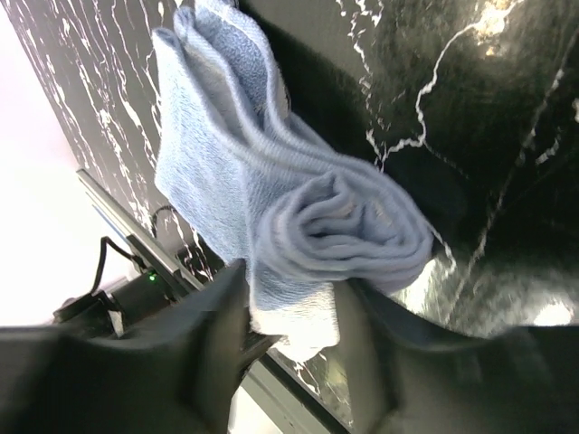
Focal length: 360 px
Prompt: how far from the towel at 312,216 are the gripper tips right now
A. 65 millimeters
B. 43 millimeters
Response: B

